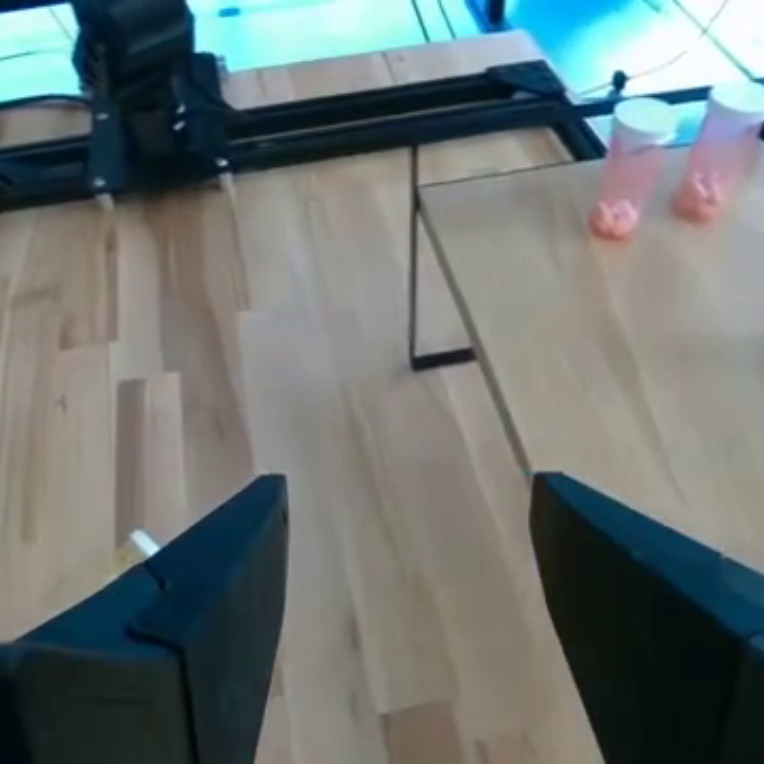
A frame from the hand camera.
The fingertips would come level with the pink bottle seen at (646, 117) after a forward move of 222 mm.
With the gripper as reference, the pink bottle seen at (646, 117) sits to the right.
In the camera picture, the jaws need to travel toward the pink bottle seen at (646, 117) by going up.
